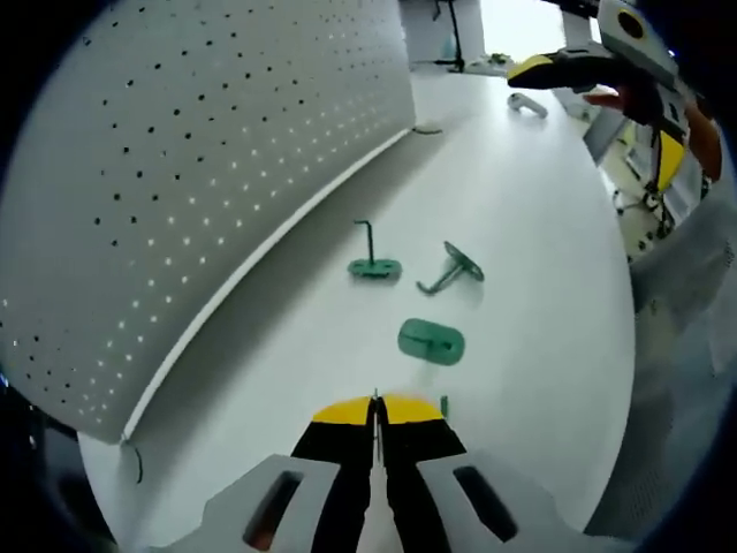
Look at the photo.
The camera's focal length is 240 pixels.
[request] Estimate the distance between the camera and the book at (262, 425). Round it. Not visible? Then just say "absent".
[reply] absent
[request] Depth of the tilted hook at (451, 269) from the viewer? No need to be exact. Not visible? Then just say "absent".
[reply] about 193 millimeters
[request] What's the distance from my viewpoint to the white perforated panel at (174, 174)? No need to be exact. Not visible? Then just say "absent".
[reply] about 137 millimeters
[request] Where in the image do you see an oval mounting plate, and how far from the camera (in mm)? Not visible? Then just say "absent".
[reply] (432, 341), 155 millimeters
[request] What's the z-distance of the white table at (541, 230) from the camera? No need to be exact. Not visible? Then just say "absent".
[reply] about 202 millimeters
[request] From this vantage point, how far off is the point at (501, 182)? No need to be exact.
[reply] about 260 millimeters
